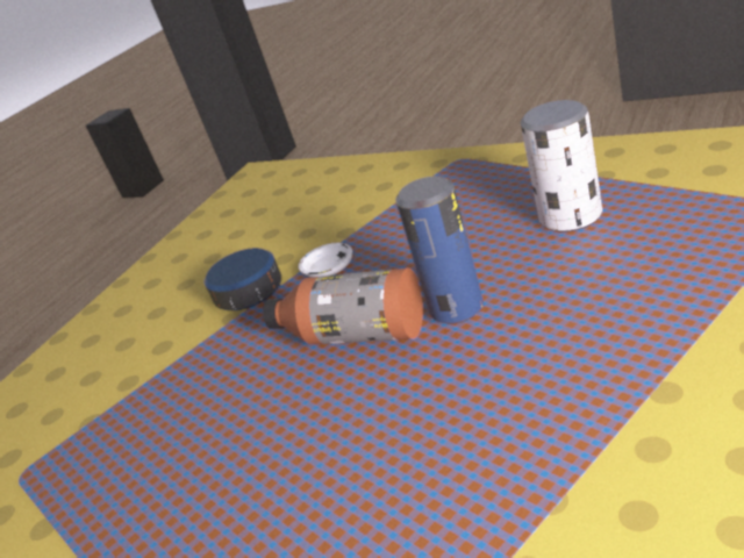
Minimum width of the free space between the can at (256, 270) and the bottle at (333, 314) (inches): 2.9 inches
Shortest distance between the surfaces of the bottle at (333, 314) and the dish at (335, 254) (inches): 3.0 inches
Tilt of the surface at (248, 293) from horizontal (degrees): 90°
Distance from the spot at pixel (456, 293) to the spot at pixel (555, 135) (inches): 7.3 inches
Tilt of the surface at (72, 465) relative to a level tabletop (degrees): 0°
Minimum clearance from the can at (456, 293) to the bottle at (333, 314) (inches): 0.2 inches
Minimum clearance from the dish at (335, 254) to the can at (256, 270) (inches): 0.9 inches
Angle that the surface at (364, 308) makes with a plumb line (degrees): 33°
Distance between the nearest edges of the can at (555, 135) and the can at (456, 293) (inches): 4.8 inches
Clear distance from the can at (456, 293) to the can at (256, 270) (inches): 8.0 inches
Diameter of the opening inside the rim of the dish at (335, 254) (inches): 2.2 inches
